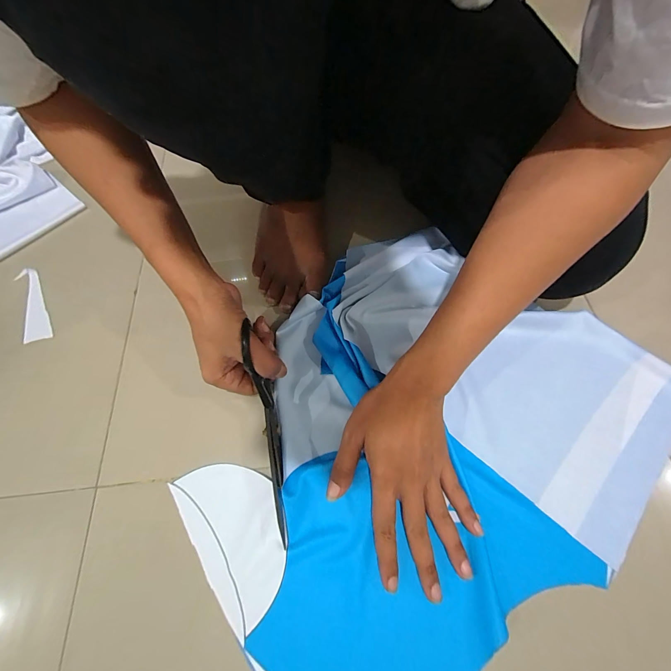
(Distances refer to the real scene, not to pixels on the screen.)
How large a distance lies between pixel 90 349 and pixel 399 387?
0.385m

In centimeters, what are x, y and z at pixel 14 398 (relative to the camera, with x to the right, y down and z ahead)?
(-37.9, 7.4, 37.6)

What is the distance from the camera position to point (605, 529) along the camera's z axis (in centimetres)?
30.2

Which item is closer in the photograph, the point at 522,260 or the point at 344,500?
the point at 522,260

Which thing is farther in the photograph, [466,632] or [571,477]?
[571,477]

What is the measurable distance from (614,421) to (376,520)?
0.941ft

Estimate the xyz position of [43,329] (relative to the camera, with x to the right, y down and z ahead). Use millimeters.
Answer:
(-387, -7, 422)

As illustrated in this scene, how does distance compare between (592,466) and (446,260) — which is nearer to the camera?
(592,466)

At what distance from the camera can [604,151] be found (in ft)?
0.759

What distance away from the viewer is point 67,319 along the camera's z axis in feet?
1.404

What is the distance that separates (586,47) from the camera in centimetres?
21.1

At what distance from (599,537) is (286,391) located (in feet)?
1.104

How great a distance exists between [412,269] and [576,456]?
10.95 inches

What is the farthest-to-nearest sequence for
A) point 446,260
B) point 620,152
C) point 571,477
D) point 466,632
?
1. point 446,260
2. point 571,477
3. point 466,632
4. point 620,152

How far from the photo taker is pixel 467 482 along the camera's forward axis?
1.049 feet

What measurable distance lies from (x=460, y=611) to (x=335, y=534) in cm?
12.2

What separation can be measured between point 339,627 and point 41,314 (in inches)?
20.47

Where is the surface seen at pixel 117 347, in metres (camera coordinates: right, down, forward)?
(-0.277, 0.016, 0.404)

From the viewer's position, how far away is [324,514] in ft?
1.038

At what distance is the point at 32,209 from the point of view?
0.515 metres

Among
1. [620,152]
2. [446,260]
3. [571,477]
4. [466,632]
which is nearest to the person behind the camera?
[620,152]

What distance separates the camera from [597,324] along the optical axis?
1.276ft

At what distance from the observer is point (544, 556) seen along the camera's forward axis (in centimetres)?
29.6
